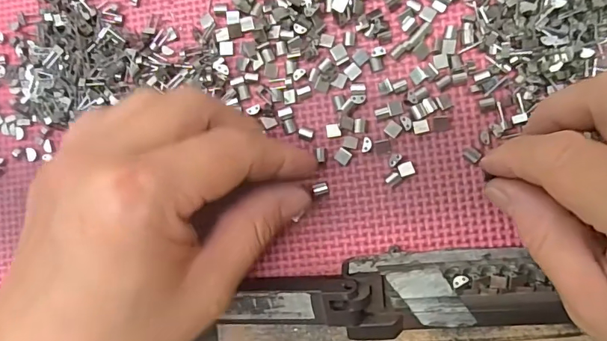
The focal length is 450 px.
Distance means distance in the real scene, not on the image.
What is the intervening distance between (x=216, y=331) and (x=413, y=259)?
0.337 ft

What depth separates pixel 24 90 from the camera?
223mm

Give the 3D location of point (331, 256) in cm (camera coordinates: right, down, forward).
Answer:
(1.3, 3.9, 20.1)

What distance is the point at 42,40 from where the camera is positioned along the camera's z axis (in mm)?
223

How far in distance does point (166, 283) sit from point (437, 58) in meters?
0.147

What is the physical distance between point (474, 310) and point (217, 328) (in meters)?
0.120

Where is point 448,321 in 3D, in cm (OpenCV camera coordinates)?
(6.2, 6.4, 19.0)

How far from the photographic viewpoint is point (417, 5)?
0.662ft

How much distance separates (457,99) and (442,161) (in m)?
0.028

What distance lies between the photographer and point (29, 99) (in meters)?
0.222

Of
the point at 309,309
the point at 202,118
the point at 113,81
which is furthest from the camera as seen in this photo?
the point at 113,81

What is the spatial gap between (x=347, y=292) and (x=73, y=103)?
15.7 cm

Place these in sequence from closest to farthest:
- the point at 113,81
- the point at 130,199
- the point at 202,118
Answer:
the point at 130,199
the point at 202,118
the point at 113,81

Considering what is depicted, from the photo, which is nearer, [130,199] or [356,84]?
[130,199]

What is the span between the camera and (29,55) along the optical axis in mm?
224

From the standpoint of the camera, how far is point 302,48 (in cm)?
20.8

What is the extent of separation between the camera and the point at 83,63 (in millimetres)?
217

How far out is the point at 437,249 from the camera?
0.195 meters

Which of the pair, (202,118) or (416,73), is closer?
(202,118)

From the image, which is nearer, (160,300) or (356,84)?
(160,300)

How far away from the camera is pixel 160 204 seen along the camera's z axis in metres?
0.129

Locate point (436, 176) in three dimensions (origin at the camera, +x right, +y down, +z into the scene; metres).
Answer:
(0.059, 0.003, 0.197)
